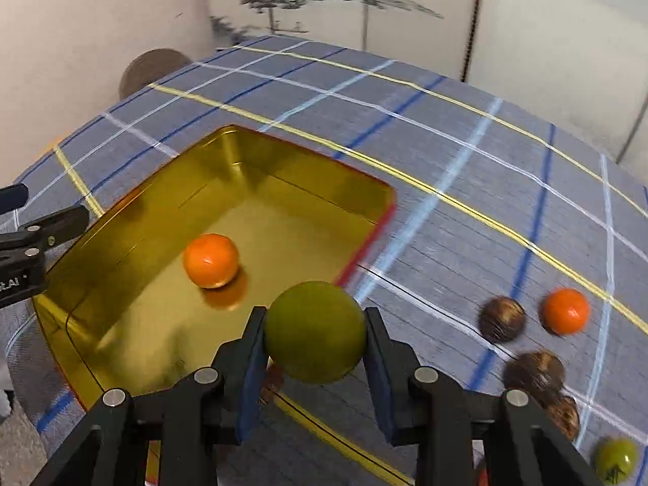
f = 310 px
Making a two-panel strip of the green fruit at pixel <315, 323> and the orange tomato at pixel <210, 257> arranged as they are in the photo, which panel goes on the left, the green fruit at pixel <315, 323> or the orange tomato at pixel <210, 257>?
The orange tomato.
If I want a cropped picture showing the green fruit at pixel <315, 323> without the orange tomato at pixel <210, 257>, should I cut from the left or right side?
Left.
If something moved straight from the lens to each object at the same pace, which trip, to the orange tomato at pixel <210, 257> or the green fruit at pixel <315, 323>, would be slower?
The orange tomato.
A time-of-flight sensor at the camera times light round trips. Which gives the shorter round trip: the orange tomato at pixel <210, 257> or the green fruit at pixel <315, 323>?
The green fruit.
